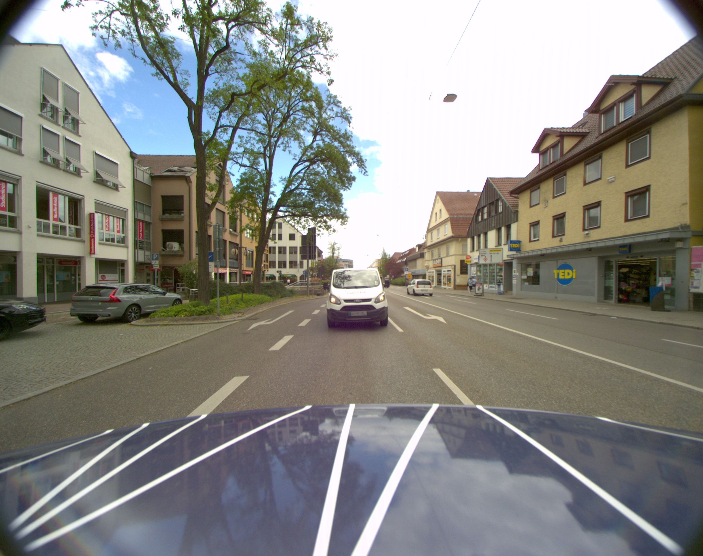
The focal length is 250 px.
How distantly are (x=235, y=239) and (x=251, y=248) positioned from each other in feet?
16.7

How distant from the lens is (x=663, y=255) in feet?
36.7

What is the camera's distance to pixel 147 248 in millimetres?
23321

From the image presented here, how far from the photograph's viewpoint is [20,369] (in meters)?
5.22

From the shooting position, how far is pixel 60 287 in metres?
17.7

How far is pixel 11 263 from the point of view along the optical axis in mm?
13598

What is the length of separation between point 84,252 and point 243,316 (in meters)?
14.3

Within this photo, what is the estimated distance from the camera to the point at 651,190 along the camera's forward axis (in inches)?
449

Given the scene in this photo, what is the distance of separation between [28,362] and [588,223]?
77.7 ft

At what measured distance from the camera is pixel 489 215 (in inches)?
978

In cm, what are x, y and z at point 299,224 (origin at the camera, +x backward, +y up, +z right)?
(-2315, 524, -497)

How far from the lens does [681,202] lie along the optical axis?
10.4 m

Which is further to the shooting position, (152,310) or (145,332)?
(152,310)

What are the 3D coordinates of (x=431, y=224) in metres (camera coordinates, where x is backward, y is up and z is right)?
(-43.18, 9.73, 13.78)

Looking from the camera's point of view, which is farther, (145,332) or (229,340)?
(145,332)

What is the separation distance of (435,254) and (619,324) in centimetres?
3269

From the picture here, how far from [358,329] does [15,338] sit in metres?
11.1

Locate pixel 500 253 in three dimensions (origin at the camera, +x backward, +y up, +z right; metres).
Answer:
(-19.94, 2.21, 11.91)

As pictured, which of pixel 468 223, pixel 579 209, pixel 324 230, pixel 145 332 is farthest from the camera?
pixel 468 223

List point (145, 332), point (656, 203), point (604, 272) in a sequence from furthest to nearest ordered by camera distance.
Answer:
point (604, 272), point (656, 203), point (145, 332)

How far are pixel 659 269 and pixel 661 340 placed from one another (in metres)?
8.02

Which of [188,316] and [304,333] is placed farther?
[188,316]

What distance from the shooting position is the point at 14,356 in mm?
6175
